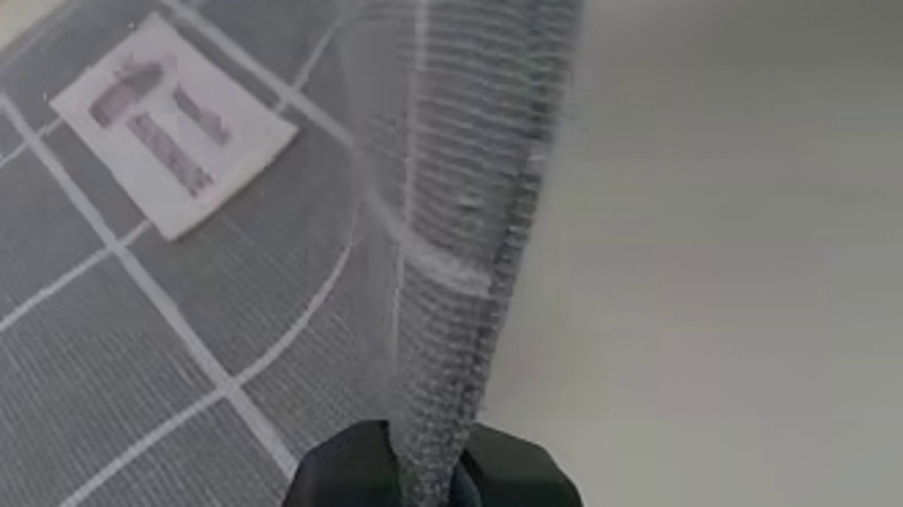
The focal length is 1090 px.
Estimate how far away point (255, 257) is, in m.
0.154
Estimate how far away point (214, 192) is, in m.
0.170
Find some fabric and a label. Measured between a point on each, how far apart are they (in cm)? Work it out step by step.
Fabric: at (75, 402), depth: about 15.4 cm
Label: at (184, 137), depth: about 18.3 cm
Offset across the image: about 4.6 cm
Depth offset = 18.3 - 15.4 = 2.9 cm
Distance = sqrt(offset across the image^2 + depth offset^2) = sqrt(4.6^2 + 2.9^2) = 5.4 cm
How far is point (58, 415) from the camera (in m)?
0.154
